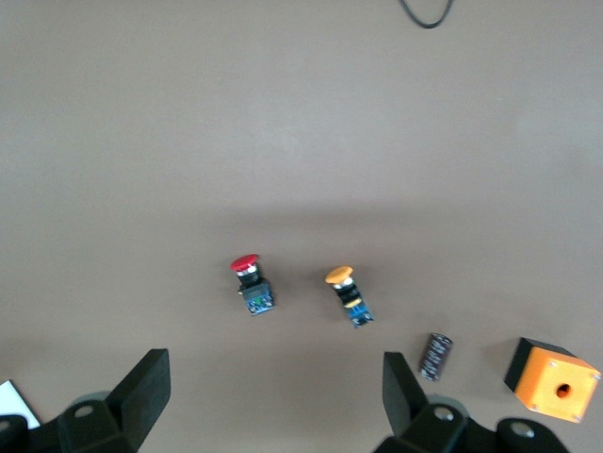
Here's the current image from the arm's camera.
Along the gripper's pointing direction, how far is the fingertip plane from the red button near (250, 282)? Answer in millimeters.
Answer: 327
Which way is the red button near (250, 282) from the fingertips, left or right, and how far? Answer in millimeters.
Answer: left by 59
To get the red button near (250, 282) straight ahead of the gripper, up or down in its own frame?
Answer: down
